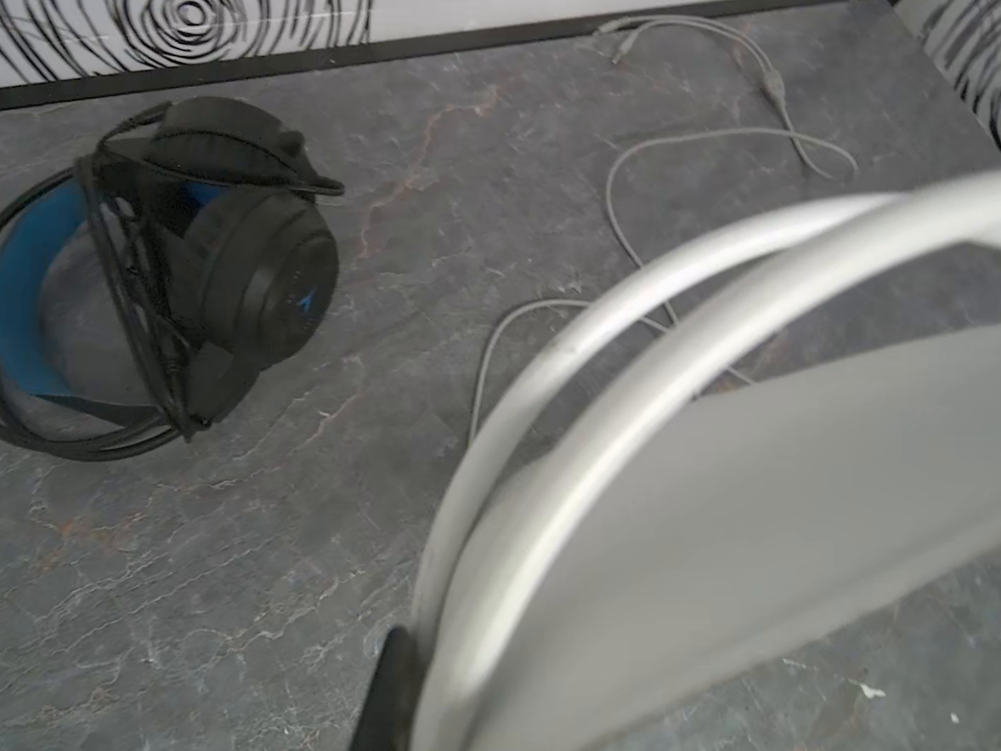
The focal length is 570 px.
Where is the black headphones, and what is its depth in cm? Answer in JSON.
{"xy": [186, 277], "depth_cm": 29.2}
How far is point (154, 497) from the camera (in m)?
0.331
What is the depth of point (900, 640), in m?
0.367
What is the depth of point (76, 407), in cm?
30.9
